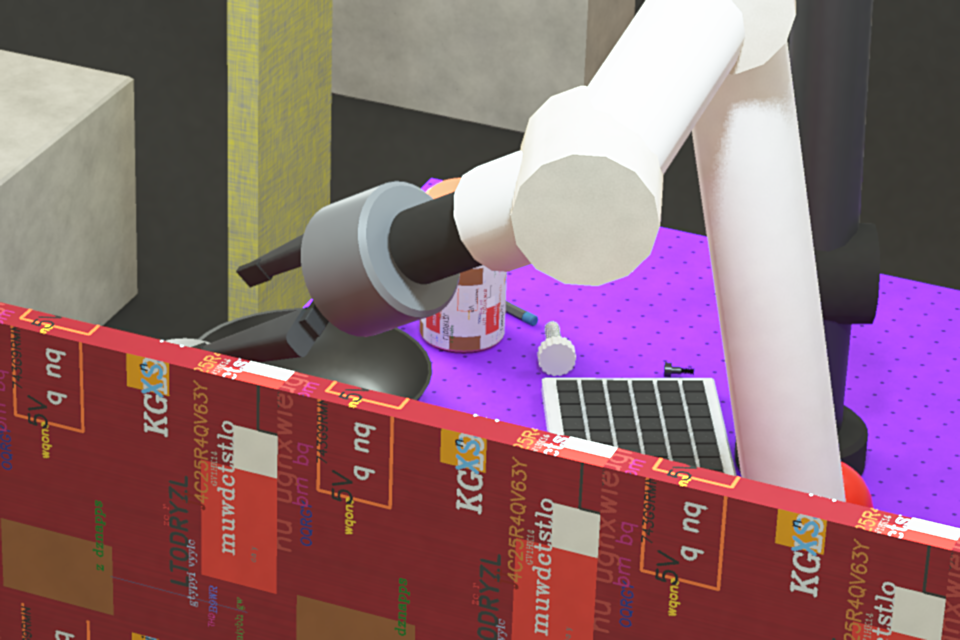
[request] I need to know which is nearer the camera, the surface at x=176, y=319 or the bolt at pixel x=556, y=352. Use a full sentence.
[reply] When the surface at x=176, y=319 and the bolt at pixel x=556, y=352 are compared by distance to the camera, the closer is the bolt at pixel x=556, y=352.
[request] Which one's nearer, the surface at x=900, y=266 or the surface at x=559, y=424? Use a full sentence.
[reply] Measured from the camera, the closer of the surface at x=900, y=266 and the surface at x=559, y=424 is the surface at x=559, y=424.
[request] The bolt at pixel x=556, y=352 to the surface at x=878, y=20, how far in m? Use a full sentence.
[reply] The estimated distance from the surface at x=878, y=20 to the bolt at pixel x=556, y=352 is 2.65 meters.
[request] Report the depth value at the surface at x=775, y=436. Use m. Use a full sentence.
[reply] The camera sees the surface at x=775, y=436 at a depth of 1.89 meters.
